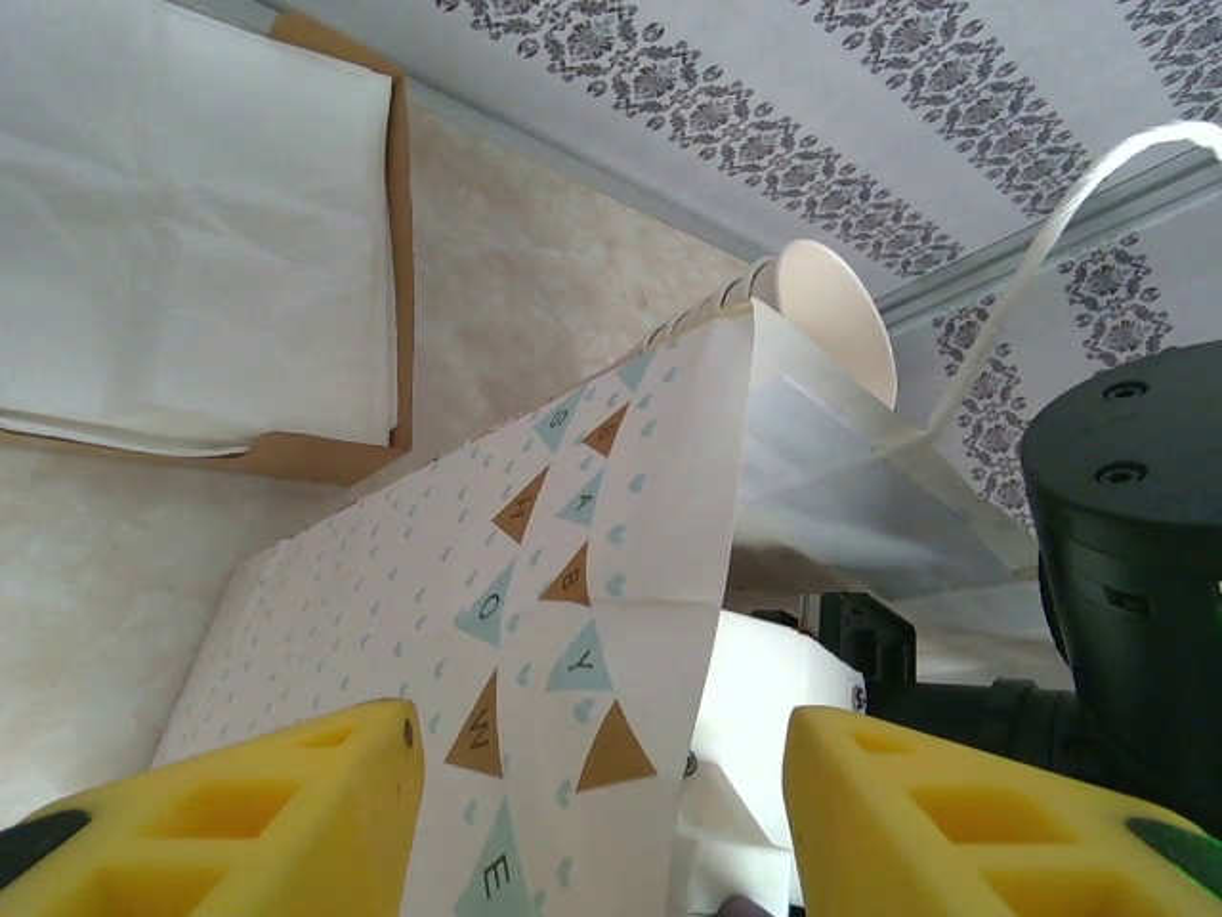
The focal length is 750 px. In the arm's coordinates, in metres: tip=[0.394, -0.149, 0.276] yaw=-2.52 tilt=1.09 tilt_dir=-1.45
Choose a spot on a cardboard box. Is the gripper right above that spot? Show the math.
Cardboard box: at (294, 457)
Spot straight below the gripper: (112, 783)
Offset right in the picture ≈ 0.030 m
Offset up in the picture ≈ 0.126 m
Picture right, in the arm's axes = (cos(yaw), sin(yaw)) = (cos(-2.52), sin(-2.52)) = (-0.813, -0.582)
Picture up, in the arm's axes = (-sin(yaw), cos(yaw)) = (0.582, -0.813)
Move = offset right * picture right + offset up * picture up = 0.030 * (-0.813, -0.582) + 0.126 * (0.582, -0.813) = (0.049, -0.120) m
Goal = tip + move = (0.394, -0.149) + (0.049, -0.120) = (0.443, -0.269) m
Distance to move = sqrt(0.049^2 + (-0.120)^2) = 0.130 m
Lined up (within 0.02 m)? 0.130 >= 0.02, so no
